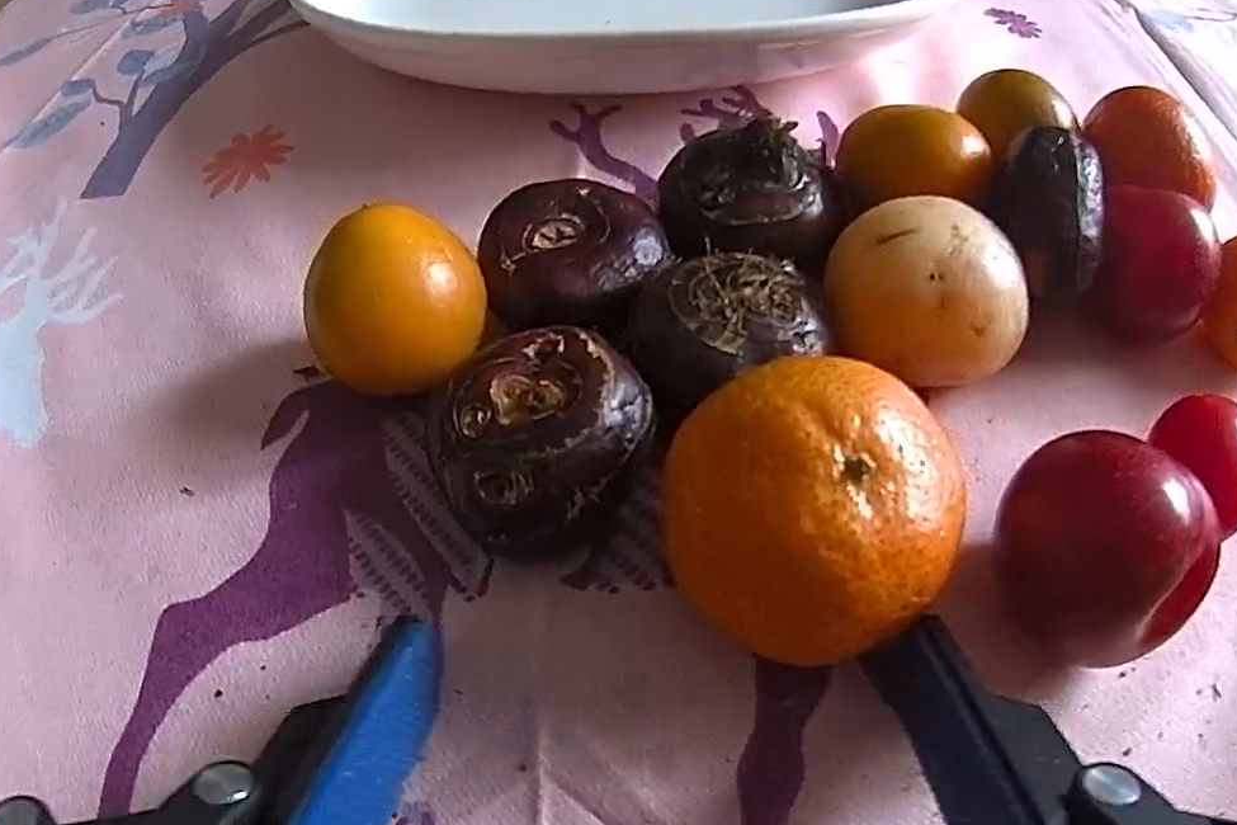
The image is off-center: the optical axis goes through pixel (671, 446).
1. Roughly where is the chestnut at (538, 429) relative to the camera, in inches? Use x right, y down, z forward for the axes and give x, y, z.
-0.8, 0.0, 5.0
